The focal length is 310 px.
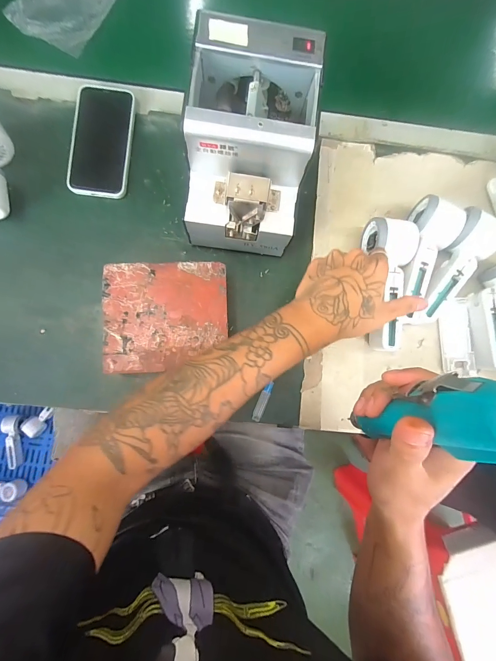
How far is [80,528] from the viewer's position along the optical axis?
22.0 centimetres

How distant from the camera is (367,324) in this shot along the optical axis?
328 millimetres

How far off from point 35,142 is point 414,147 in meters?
0.52

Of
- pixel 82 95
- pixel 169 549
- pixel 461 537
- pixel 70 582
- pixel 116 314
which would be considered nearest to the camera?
pixel 70 582

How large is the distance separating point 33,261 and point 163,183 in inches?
7.79

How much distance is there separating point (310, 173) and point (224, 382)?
0.32 m

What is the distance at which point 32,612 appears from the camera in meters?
0.18

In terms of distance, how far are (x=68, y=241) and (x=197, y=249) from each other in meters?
0.17

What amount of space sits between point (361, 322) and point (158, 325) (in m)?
0.23

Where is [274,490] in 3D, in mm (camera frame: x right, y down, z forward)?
(44, 269, 523)

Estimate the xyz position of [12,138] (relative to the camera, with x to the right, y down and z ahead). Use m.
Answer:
(-0.305, -0.249, 0.403)

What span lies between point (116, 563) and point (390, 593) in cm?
26.2

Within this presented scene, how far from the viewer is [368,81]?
0.95 m

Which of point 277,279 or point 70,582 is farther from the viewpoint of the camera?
point 277,279

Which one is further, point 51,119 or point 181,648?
point 51,119

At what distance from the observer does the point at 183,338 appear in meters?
0.37

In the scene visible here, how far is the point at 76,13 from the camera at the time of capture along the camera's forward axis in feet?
1.47

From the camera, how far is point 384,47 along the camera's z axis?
877 mm

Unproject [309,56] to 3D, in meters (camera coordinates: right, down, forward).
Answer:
(0.058, -0.258, 0.294)

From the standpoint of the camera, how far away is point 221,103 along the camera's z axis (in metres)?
0.36

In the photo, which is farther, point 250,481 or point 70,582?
point 250,481

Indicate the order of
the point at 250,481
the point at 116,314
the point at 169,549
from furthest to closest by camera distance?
the point at 250,481
the point at 116,314
the point at 169,549

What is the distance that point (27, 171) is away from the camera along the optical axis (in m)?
0.41
